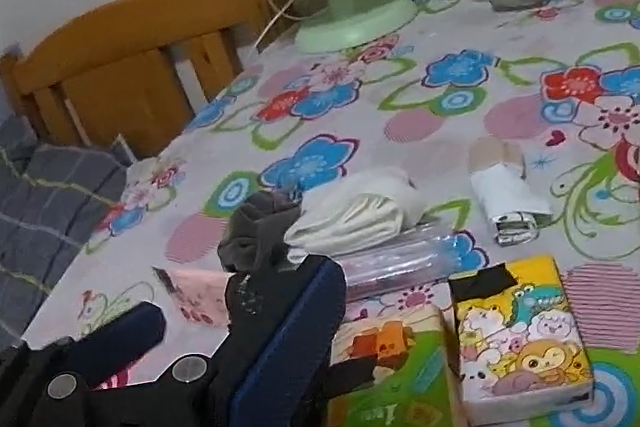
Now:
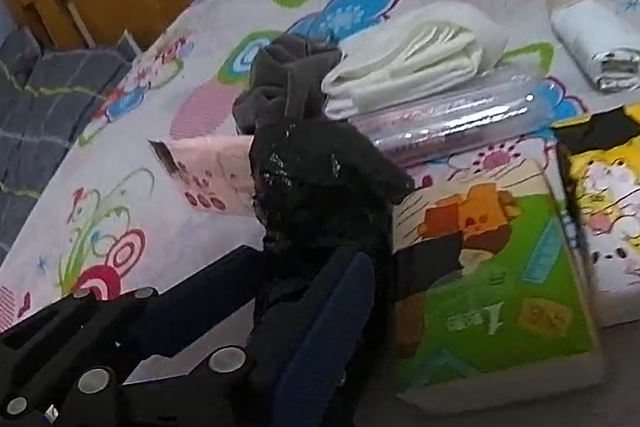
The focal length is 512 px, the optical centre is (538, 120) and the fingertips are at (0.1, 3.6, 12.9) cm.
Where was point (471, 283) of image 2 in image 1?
[378, 390]
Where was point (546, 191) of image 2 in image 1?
[438, 328]
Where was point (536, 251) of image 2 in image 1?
[423, 371]
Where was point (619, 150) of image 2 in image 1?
[494, 298]
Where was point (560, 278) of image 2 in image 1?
[437, 390]
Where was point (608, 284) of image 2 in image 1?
[468, 396]
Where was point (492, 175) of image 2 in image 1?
[403, 313]
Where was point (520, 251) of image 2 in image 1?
[412, 370]
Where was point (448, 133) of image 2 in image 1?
[378, 278]
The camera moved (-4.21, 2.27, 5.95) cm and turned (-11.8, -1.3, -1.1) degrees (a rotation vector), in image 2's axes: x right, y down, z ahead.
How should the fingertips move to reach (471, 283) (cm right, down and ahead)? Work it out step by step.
Match in image 1: (378, 390)
Lens distortion: too large to triangulate
Estimated depth ≈ 13.6 cm
Right of the camera ≈ -1.9 cm
Down from the camera ≈ 4.5 cm
From the fingertips = (right, down, depth) − fingertips = (-1.9, 4.5, 13.6) − (0.1, 3.6, 12.9) = (-2.0, 0.9, 0.7) cm
If I closed now, would that point be between the fingertips? maybe
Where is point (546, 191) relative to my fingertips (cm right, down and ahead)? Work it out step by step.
Match in image 1: (438, 328)
Lens distortion: too large to triangulate
Estimated depth ≈ 15.9 cm
Right of the camera = (x − centre x) × depth ÷ focal length = (546 − 538) × 15.9 ÷ 512 = 0.2 cm
Down from the camera = (y − centre y) × depth ÷ focal length = (191 − 120) × 15.9 ÷ 512 = 2.2 cm
From the fingertips = (right, down, depth) − fingertips = (0.2, 2.2, 15.9) − (0.1, 3.6, 12.9) = (0.1, -1.4, 3.0) cm
If I closed now, would that point be between the fingertips? no
